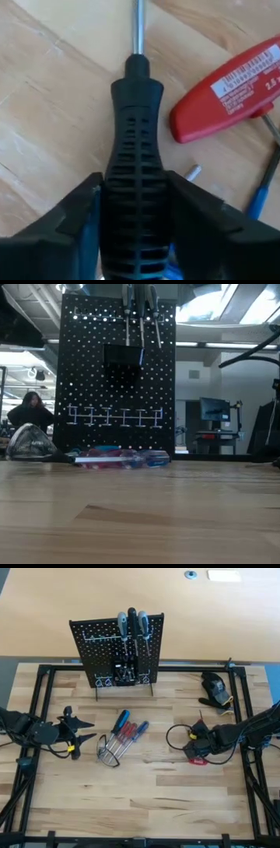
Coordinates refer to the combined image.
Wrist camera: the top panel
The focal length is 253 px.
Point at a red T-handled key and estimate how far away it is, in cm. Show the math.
Position in the image: (240, 86)
Edges: (230, 59), (266, 112)
Apparent size = sqrt((266 - 230)**2 + (112 - 59)**2) = 64 px
Physical size ~ 2.7 cm
Distance = focal length * physical size / apparent size = 253 * 2.7 / 64 = 10.7 cm
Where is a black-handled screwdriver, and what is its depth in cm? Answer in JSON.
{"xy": [134, 147], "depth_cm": 9.7}
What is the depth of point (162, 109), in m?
0.120
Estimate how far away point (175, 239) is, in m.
0.093
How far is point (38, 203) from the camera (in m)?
0.117
